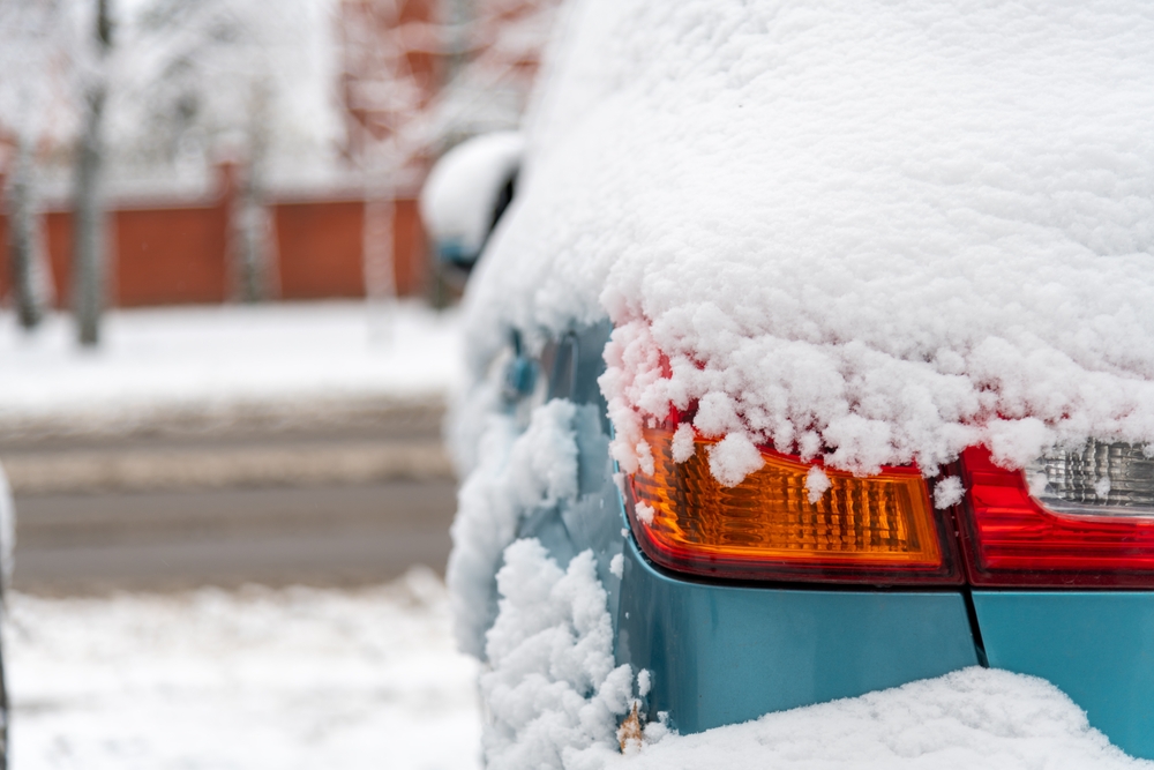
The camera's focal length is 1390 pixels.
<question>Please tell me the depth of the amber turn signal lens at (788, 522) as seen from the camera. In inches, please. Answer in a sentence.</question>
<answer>The estimated depth of the amber turn signal lens at (788, 522) from the camera is 36 inches.</answer>
